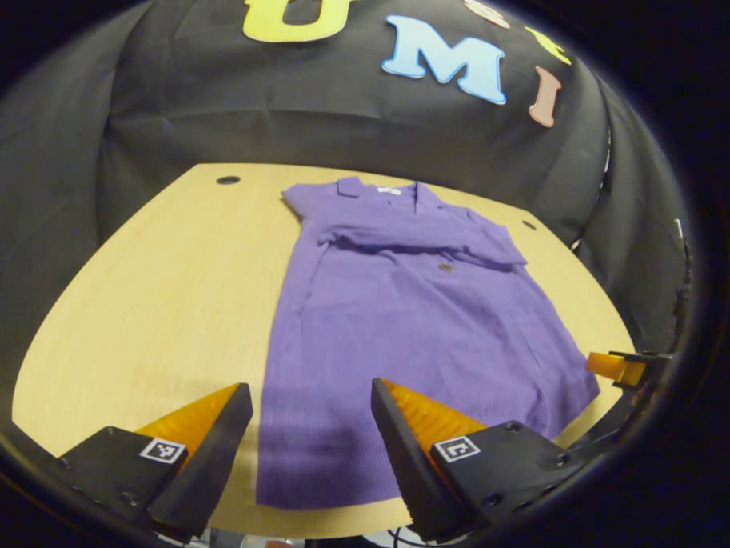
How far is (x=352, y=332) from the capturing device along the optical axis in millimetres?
270

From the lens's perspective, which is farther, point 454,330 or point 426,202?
point 426,202

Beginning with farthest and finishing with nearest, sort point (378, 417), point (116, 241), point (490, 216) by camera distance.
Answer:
1. point (490, 216)
2. point (116, 241)
3. point (378, 417)

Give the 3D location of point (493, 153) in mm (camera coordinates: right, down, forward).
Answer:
(475, -463, 719)

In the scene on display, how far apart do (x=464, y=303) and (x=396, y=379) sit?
0.155 m

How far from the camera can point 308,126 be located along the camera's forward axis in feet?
2.064

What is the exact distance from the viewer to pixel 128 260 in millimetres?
264

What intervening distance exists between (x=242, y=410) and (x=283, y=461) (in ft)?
0.300

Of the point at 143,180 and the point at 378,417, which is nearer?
the point at 378,417

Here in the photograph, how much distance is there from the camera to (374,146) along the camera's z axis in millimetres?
695

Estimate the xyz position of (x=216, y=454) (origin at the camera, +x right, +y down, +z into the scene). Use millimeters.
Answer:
(-53, 82, 63)

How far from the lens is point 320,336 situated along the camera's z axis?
257mm

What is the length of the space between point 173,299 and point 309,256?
19.1 cm

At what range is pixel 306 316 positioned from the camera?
0.899ft

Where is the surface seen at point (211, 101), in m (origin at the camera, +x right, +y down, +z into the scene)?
(-0.433, -0.623, 0.510)

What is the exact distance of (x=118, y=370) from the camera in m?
0.148

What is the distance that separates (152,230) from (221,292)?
236mm

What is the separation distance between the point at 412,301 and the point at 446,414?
22.4 centimetres

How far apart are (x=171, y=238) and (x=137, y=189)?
738 mm

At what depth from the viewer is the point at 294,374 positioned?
21.4 cm

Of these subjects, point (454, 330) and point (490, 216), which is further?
point (490, 216)

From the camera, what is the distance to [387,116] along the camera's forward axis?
62.6cm

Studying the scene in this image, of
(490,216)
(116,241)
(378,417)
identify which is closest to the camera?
(378,417)
